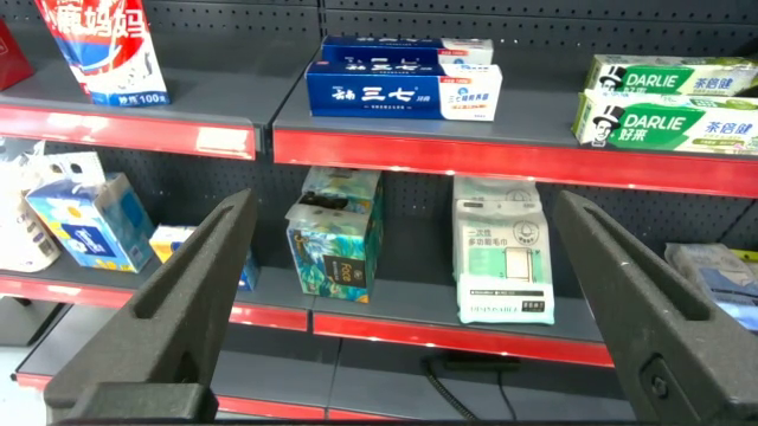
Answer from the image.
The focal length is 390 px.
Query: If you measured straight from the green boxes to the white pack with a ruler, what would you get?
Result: 37.3 cm
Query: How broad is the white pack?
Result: 17.1 cm
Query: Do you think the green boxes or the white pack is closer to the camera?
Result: the green boxes
